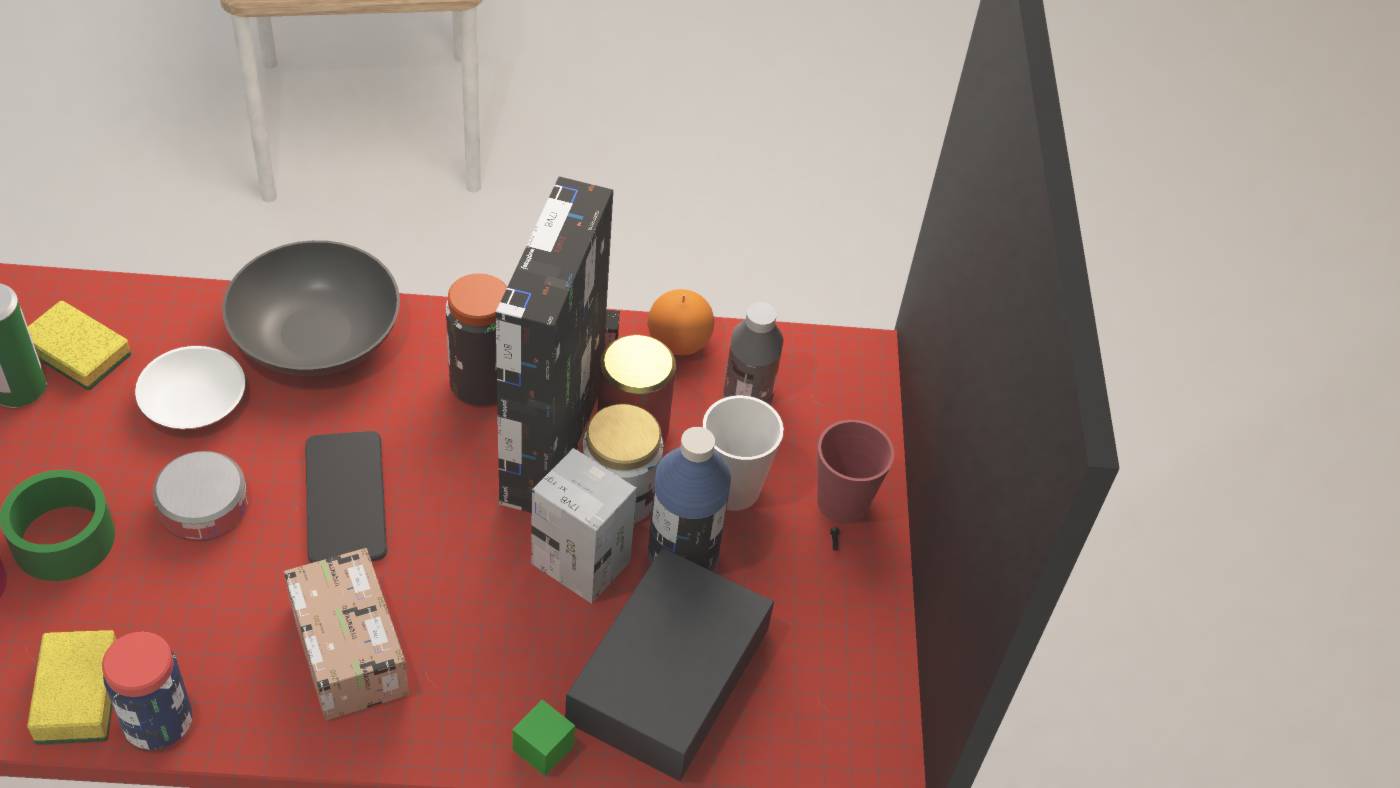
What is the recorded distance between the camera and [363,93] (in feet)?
10.92

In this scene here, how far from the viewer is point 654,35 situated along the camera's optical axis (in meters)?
3.52

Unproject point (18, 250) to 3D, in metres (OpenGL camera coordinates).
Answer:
(-1.220, 0.257, -2.994)

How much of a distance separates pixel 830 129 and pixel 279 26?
1.15 meters

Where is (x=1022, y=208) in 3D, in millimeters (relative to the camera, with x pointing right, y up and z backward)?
(247, 142, -1281)

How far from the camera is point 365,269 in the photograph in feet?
5.85

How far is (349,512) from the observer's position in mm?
1616

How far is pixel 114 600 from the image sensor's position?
154.3cm

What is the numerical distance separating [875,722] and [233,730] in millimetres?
574

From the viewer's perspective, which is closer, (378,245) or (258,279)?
(258,279)

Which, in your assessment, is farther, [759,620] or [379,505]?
[379,505]

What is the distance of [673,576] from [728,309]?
153.4 cm

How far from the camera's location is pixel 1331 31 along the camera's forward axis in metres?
3.72

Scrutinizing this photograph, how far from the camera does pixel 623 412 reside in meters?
1.60

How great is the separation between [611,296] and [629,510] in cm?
153.5

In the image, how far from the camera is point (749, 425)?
5.414ft

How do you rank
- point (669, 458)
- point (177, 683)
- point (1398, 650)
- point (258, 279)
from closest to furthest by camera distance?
point (177, 683)
point (669, 458)
point (258, 279)
point (1398, 650)
